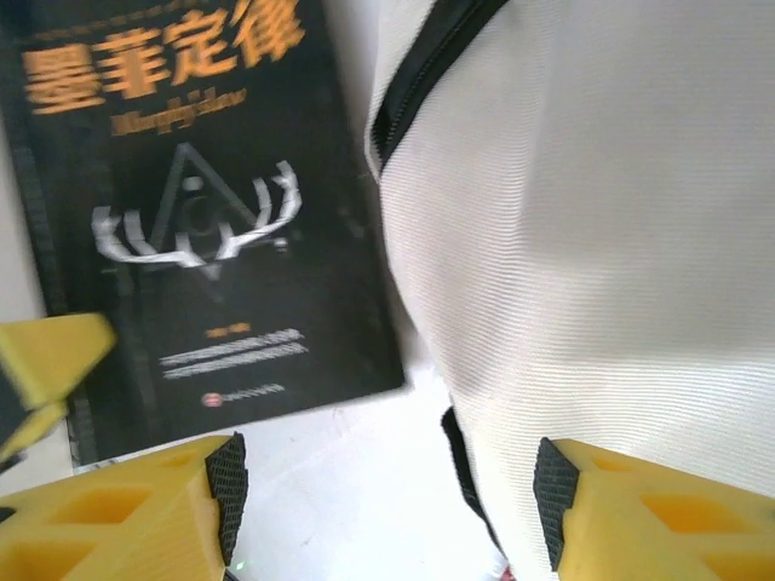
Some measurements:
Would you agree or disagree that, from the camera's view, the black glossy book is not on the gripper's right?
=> agree
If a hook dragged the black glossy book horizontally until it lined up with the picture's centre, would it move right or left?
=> right
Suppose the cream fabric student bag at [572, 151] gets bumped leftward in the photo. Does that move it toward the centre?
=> yes
